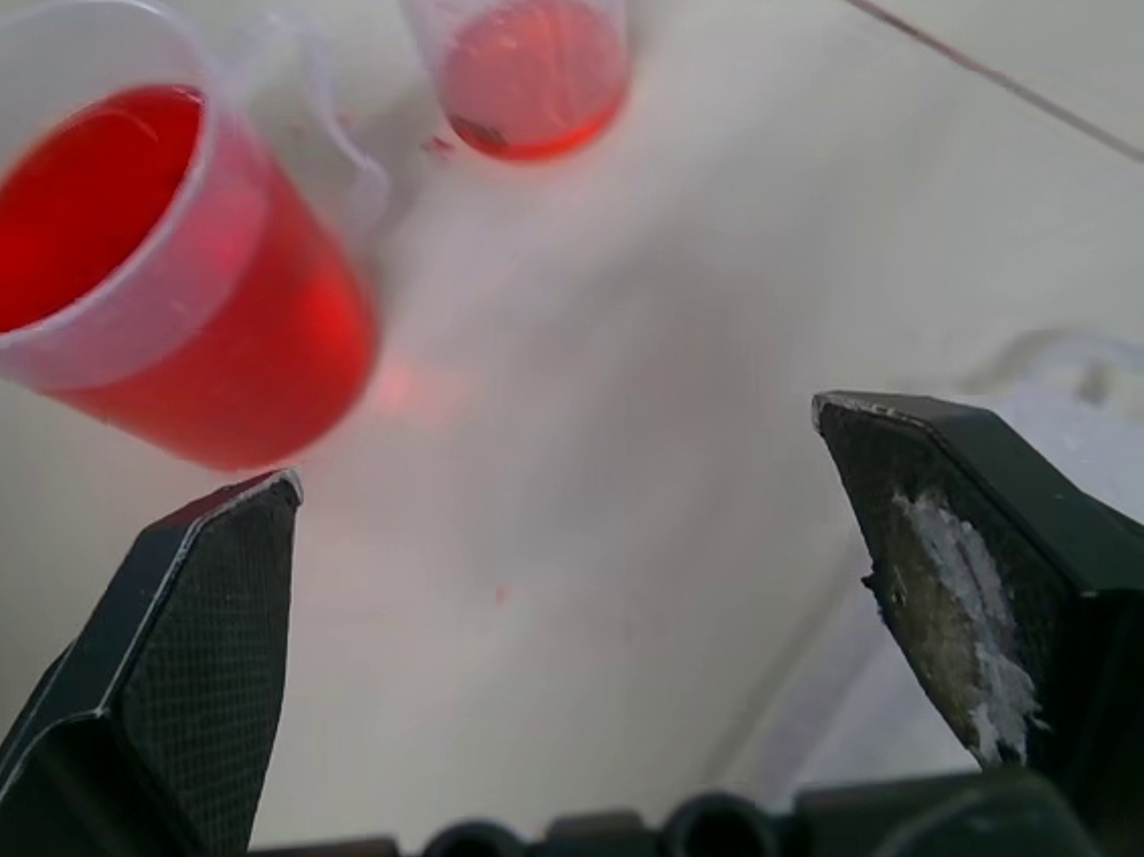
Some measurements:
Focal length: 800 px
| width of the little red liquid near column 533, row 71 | 5.8 cm |
